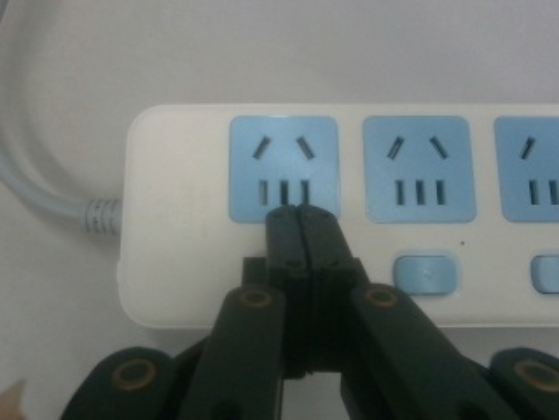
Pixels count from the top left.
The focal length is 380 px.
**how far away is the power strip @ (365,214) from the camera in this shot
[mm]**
It's roughly 117 mm from the lens.

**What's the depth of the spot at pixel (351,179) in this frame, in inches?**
Close to 4.7 in.

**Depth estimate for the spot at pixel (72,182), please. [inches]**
The depth is 5.7 in.

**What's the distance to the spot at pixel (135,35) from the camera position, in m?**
It's about 0.154 m away.

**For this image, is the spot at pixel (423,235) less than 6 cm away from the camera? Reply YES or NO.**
NO

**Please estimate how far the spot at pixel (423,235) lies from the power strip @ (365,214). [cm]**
Roughly 1.8 cm in a straight line.

